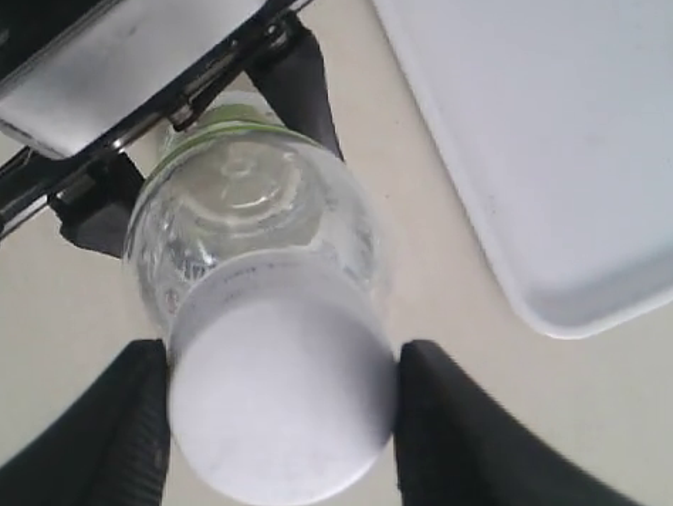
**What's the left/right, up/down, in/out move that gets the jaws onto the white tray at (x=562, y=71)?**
14.1 centimeters right / 1.0 centimeters up / 24.1 centimeters forward

